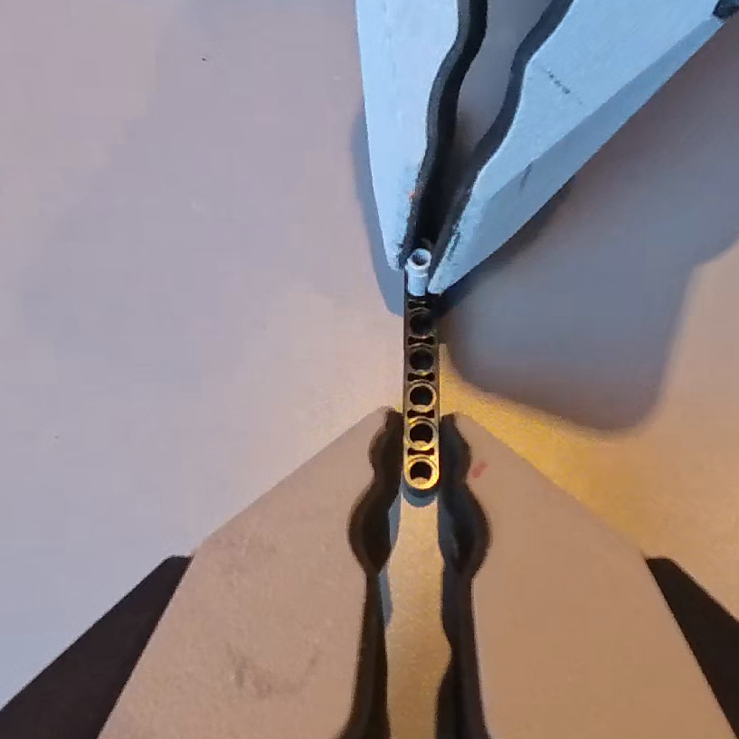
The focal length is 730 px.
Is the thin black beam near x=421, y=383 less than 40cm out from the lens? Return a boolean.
True
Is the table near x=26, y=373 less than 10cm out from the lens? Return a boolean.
False
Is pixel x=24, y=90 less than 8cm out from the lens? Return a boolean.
False
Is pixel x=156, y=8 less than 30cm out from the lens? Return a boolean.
True
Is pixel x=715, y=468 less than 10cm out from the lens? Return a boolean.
False
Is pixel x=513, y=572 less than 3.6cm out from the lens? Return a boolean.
False
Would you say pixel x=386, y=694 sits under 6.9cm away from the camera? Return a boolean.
False
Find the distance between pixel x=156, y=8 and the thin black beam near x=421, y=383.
Roughly 12.0cm
